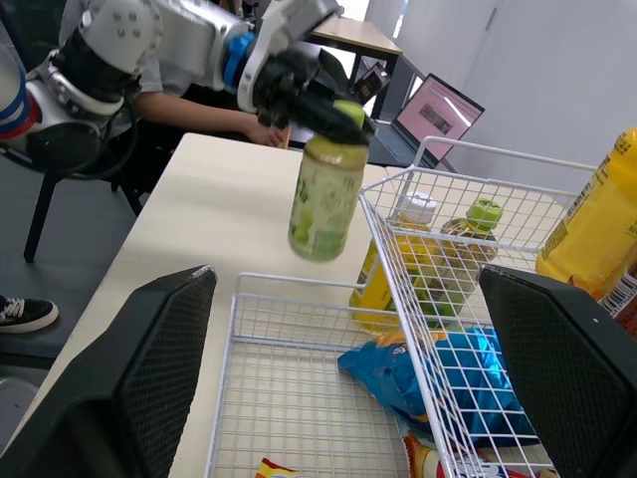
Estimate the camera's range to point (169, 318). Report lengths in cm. 7.2 cm
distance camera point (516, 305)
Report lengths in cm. 8.6 cm
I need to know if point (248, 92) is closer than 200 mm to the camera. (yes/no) No
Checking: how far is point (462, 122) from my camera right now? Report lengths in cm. 108.7 cm
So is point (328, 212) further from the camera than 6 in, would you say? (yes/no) Yes
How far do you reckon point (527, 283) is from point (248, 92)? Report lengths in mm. 283 mm
